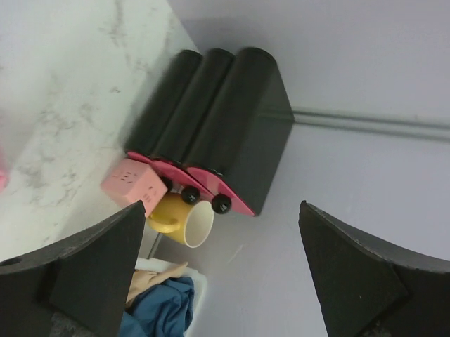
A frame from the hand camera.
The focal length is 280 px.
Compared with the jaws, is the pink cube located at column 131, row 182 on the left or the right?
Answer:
Hmm, left.
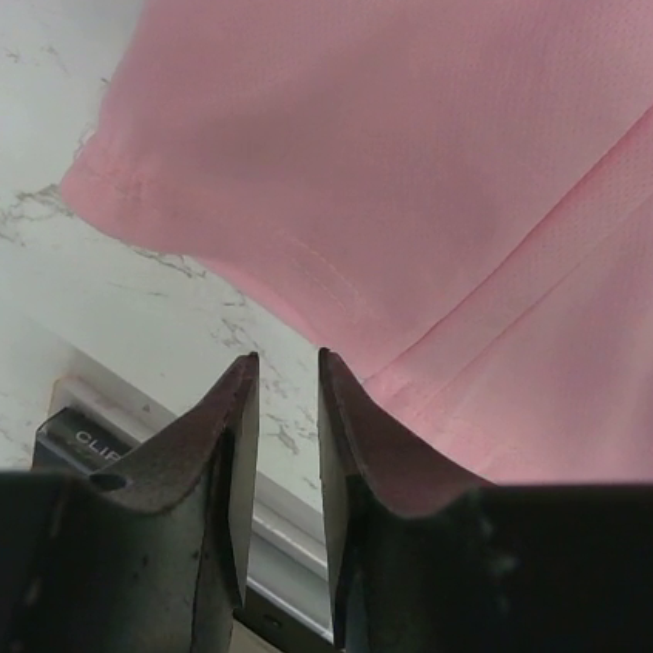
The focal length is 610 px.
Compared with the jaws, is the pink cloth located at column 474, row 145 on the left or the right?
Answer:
Hmm, right.
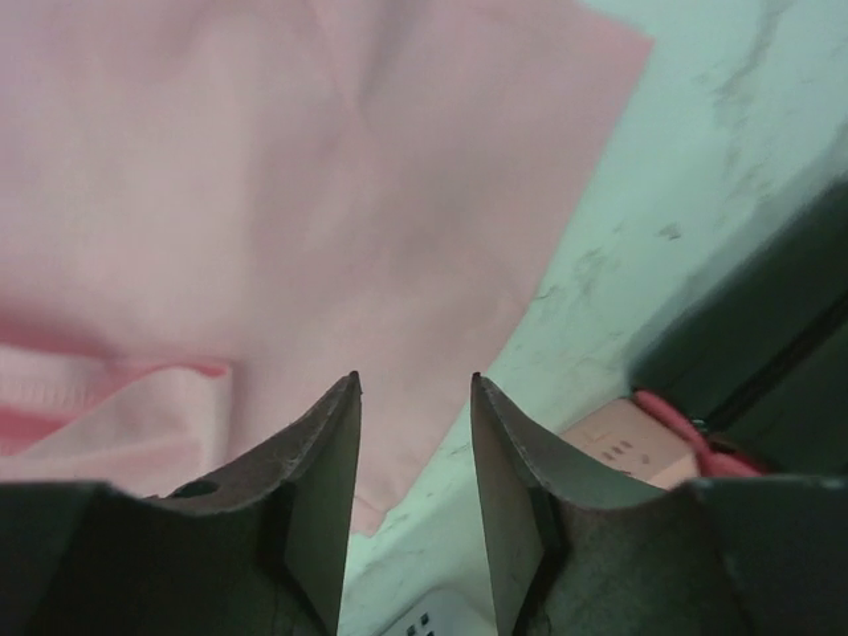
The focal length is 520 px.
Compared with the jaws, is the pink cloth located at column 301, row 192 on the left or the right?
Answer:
Hmm, left.
